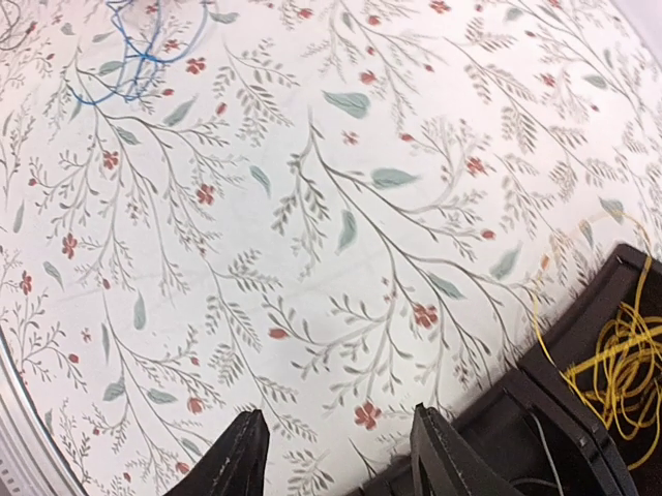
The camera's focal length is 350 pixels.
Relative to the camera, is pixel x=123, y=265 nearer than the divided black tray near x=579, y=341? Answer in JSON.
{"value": false}

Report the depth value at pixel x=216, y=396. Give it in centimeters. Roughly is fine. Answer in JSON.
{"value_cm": 21}

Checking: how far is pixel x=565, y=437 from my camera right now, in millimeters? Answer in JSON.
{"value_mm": 144}

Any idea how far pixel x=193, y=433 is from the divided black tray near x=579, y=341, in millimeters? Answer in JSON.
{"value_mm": 260}

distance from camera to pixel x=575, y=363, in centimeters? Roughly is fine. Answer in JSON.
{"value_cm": 17}

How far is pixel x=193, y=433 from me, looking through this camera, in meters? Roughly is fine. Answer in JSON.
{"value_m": 0.21}

